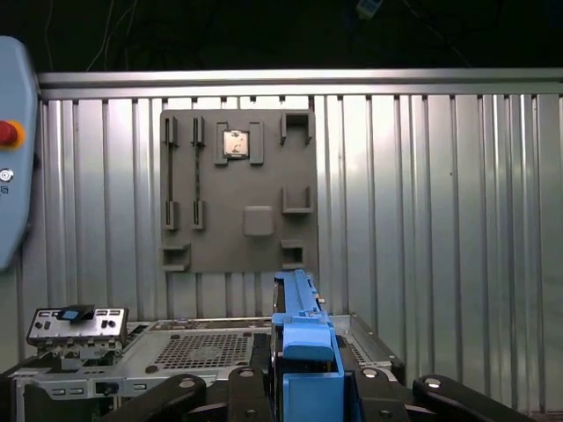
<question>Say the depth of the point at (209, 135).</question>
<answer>460 millimetres</answer>
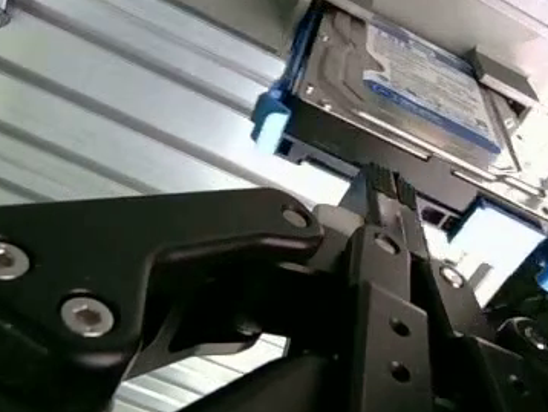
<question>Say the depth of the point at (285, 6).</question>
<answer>323 millimetres</answer>
